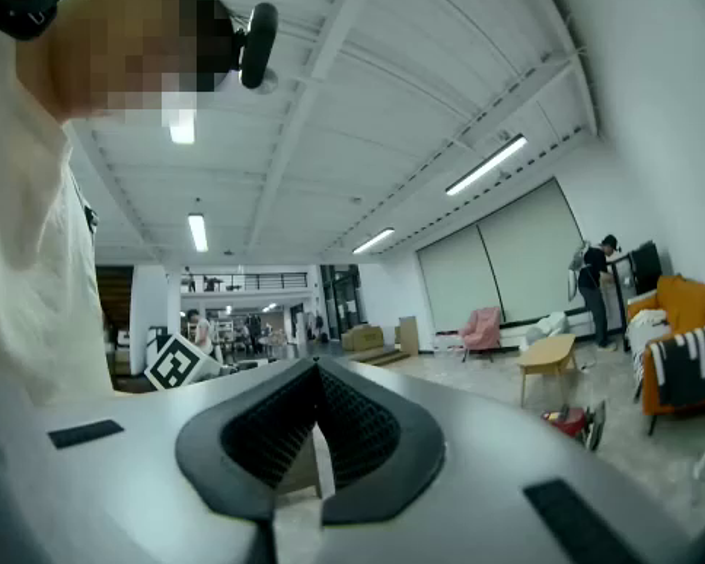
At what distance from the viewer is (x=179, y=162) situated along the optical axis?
5.373ft

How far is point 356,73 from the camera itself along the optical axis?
4.252 ft

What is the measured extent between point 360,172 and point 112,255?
4.941 meters

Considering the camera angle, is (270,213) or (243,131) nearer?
(243,131)

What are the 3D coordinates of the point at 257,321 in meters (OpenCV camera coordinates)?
(-2.363, 1.042, 5.208)

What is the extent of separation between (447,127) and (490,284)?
10.852 ft

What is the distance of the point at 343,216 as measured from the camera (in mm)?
3749

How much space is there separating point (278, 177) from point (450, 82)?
1.950m

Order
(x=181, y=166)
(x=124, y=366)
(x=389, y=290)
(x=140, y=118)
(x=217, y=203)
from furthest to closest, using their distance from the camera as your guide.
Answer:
(x=389, y=290) > (x=124, y=366) > (x=217, y=203) > (x=181, y=166) > (x=140, y=118)

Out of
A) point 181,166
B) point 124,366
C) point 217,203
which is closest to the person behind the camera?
point 181,166

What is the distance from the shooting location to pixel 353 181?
9.119ft

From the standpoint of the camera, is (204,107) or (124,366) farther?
(124,366)

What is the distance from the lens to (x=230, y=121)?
4.612 feet

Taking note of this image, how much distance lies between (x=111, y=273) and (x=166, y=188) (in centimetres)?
341.3

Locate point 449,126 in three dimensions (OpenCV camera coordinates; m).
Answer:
(1.143, -1.670, 2.036)

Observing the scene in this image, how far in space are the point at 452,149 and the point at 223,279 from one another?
5.201m

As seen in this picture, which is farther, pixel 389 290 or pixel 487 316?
pixel 389 290

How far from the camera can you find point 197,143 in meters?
1.505

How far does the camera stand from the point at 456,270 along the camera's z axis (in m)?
4.920

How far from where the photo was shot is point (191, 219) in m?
2.200

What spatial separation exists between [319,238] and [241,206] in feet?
6.477

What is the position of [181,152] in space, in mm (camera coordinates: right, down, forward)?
(-1665, -1260, 1529)

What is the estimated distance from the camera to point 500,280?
4.080m
